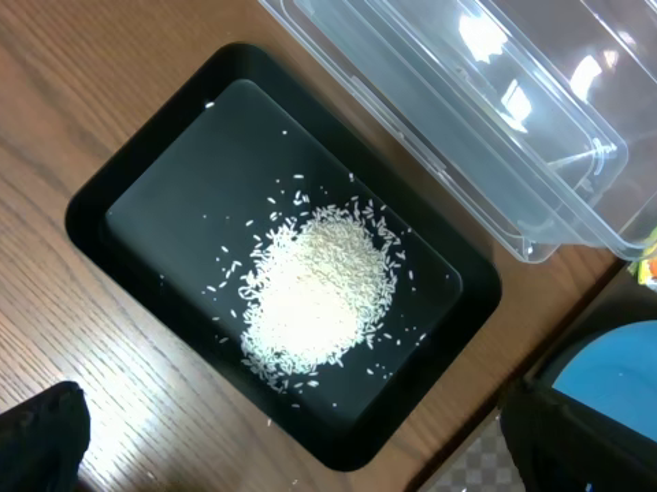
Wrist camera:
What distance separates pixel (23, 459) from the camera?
2.8 inches
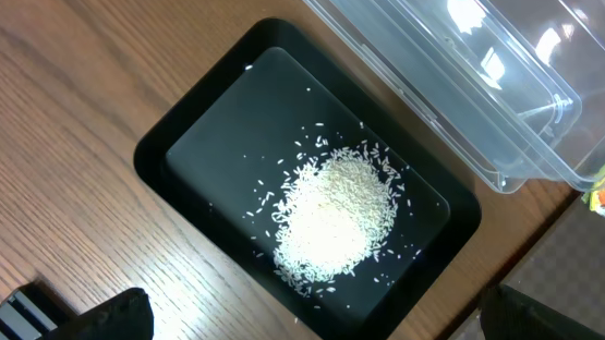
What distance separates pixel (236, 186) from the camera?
13.5 inches
